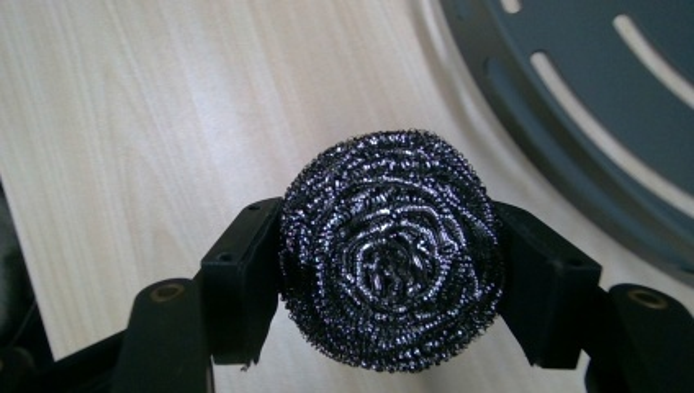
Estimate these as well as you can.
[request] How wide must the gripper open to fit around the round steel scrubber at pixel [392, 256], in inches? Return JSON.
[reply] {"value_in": 1.7}
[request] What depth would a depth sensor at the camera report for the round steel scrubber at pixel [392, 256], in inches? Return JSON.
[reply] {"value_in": 2.6}
